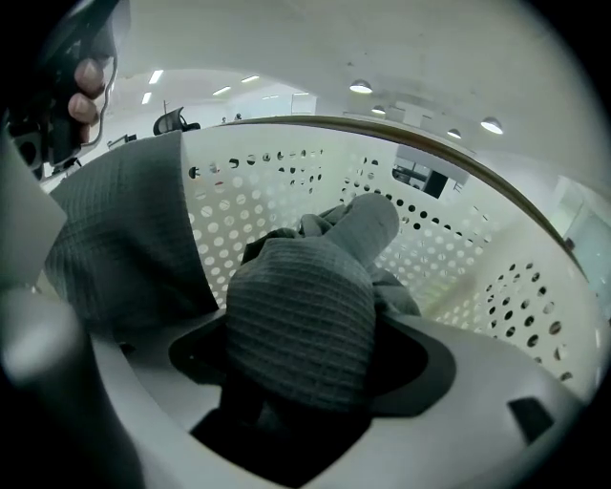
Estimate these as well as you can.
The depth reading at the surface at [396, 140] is 34.0 cm.
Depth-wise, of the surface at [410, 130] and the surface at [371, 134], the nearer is the surface at [371, 134].
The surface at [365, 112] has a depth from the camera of 448.3 cm.
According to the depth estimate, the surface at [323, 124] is 42.6 cm from the camera.
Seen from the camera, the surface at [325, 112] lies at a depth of 429.0 cm.
